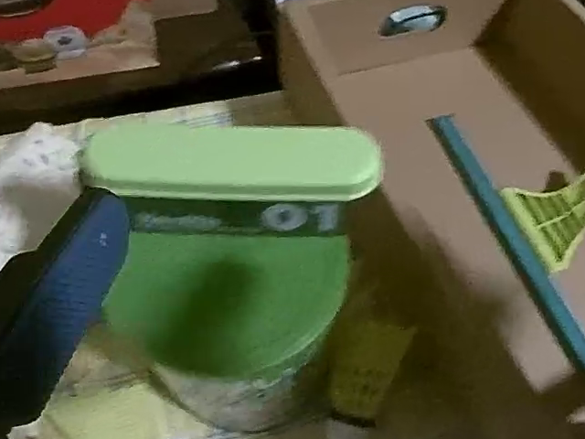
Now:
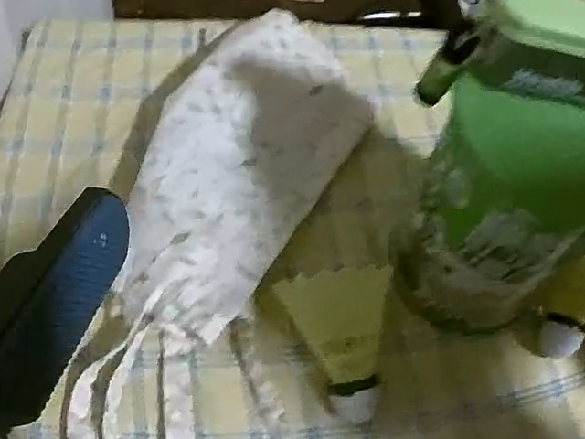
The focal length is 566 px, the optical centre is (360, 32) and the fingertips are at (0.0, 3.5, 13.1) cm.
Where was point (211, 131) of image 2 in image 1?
out of view
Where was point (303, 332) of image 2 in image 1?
out of view
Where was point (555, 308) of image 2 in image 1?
[333, 403]
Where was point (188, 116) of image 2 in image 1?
out of view
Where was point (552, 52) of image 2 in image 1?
[164, 198]
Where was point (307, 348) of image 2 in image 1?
out of view
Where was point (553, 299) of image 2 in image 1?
[329, 393]
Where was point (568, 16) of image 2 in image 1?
[172, 161]
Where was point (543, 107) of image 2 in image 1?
[191, 239]
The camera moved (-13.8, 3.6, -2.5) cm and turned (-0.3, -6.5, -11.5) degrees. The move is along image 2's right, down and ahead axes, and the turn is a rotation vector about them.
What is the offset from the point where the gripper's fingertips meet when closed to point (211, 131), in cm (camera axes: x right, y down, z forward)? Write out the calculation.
In image 1: out of view, so can't triangulate
Estimated depth ≈ 32.5 cm
Right of the camera ≈ -8.9 cm
Down from the camera ≈ 5.9 cm
From the fingertips = (right, down, depth) - fingertips = (-8.9, 5.9, 32.5) - (0.0, 3.5, 13.1) = (-8.9, 2.4, 19.4) cm
Between the fingers? no
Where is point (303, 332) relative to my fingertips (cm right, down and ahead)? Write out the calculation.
In image 1: out of view, so can't triangulate
Estimated depth ≈ 25.8 cm
Right of the camera ≈ -2.9 cm
Down from the camera ≈ 15.3 cm
From the fingertips = (right, down, depth) - fingertips = (-2.9, 15.3, 25.8) - (0.0, 3.5, 13.1) = (-2.9, 11.8, 12.7) cm
Between the fingers? no
